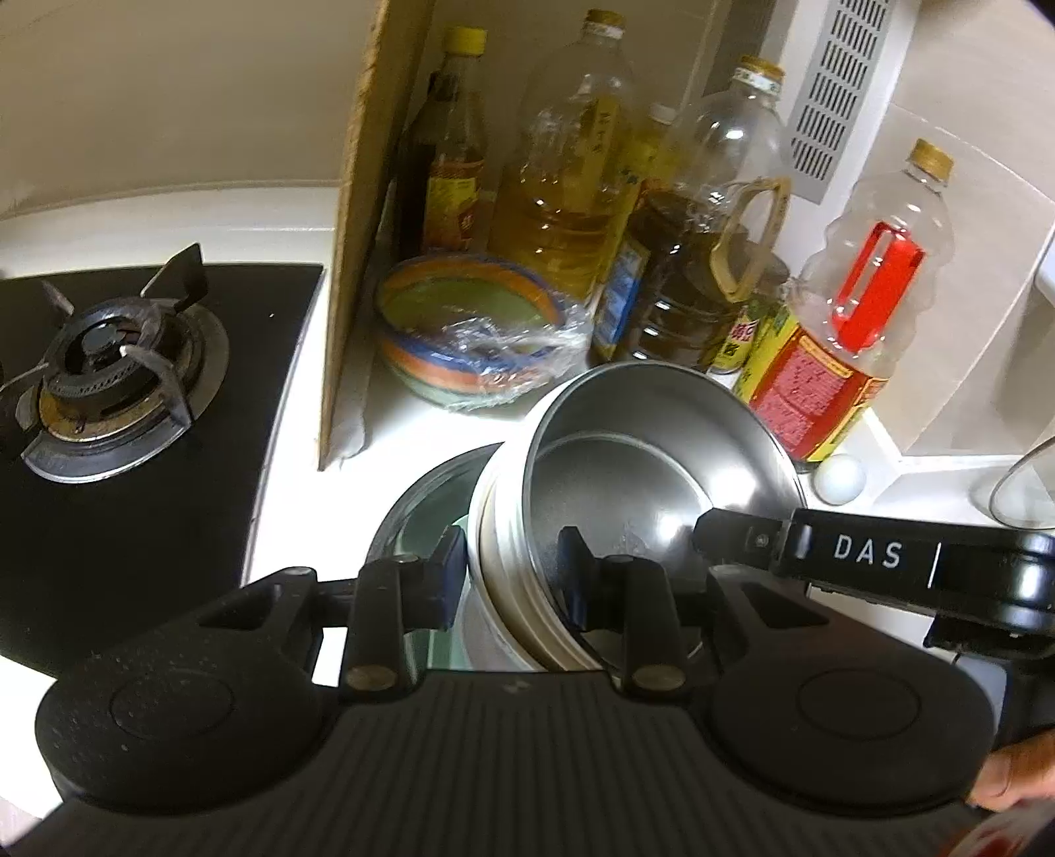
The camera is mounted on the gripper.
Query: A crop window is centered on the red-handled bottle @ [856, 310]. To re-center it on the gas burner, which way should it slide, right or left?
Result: Left.
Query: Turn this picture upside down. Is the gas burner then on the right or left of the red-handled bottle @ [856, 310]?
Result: Right.
